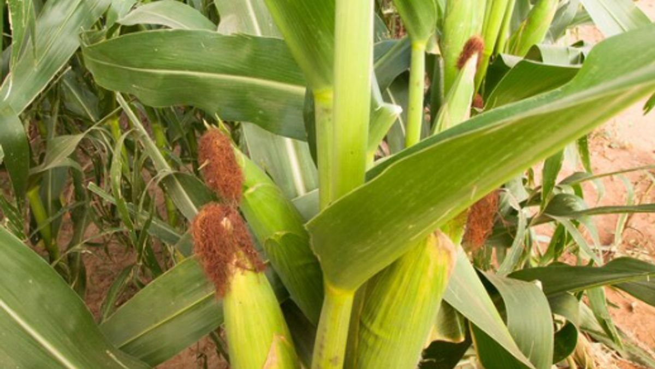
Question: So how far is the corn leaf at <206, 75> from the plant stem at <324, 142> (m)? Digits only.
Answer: 0.309

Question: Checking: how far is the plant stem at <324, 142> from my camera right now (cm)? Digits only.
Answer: 86.1

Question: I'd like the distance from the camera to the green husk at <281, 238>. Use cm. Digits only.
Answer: 86.7

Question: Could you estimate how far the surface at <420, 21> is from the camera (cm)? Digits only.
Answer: 99.5

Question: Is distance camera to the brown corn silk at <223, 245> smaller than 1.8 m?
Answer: yes

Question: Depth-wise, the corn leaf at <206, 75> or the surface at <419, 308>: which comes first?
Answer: surface at <419, 308>

